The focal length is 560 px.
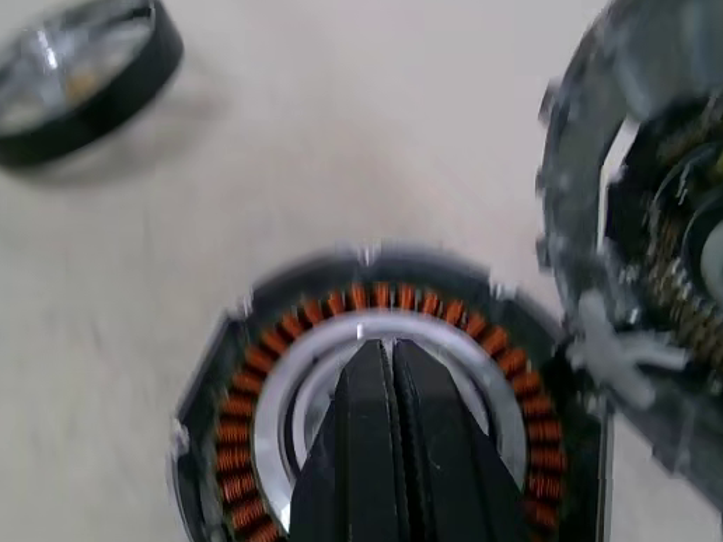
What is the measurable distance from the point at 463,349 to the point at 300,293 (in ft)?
0.134

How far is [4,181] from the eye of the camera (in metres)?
0.182

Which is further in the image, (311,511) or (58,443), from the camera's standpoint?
(58,443)

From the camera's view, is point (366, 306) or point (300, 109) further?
point (300, 109)

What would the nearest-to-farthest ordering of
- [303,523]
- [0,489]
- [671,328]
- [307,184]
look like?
[303,523], [671,328], [0,489], [307,184]

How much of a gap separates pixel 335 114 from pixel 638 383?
14.5 cm

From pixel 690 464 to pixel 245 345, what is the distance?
0.295 ft

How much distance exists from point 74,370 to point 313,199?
0.088m

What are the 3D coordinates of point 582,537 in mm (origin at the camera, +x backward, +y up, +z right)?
(-99, -48, 40)

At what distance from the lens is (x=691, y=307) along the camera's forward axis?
91mm

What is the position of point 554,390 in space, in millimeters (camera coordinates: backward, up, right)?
(-120, -26, 42)

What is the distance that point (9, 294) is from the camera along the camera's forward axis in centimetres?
15.5

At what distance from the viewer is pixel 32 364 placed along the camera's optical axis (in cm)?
14.2

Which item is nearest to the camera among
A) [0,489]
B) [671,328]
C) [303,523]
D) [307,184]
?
[303,523]

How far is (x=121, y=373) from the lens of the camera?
5.58 inches

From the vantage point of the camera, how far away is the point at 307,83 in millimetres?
217

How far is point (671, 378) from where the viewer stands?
0.097 metres

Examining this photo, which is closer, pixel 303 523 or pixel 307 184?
pixel 303 523

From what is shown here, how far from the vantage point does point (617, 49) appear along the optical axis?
8.5 cm

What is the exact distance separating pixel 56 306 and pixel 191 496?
0.082 meters

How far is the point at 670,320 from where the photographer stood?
0.096 meters

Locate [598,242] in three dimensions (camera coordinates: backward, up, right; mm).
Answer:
(-106, 5, 45)

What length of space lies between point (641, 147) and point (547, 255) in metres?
0.033
